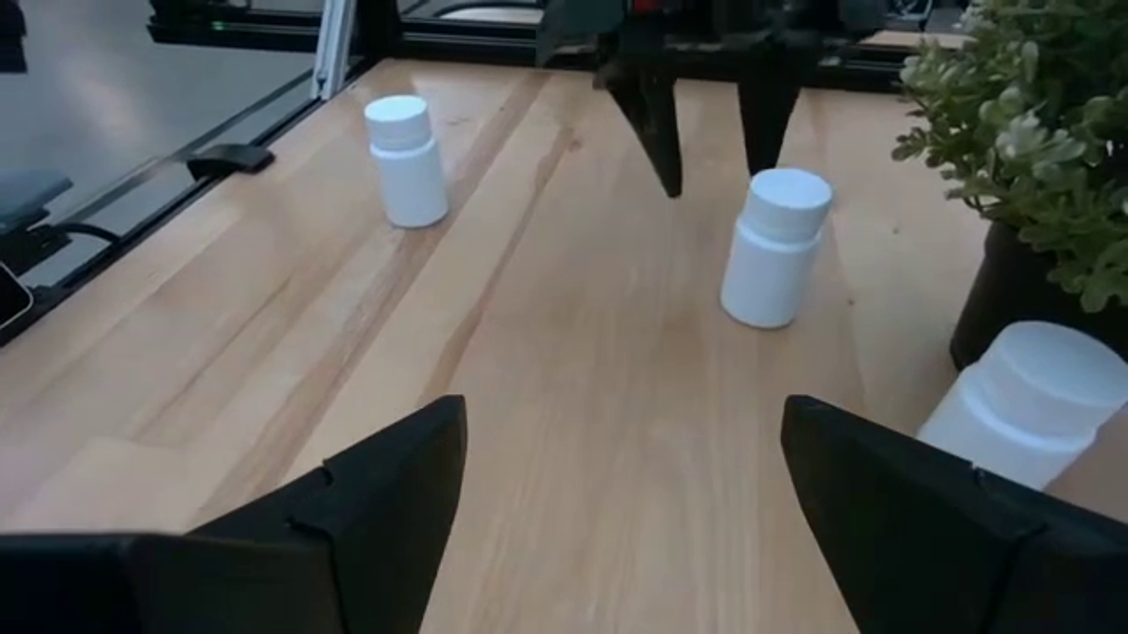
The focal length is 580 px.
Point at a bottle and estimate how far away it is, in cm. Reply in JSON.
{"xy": [772, 247], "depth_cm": 25.8}
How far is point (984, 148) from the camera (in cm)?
19.5
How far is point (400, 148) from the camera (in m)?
0.33
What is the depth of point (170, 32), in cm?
62.3
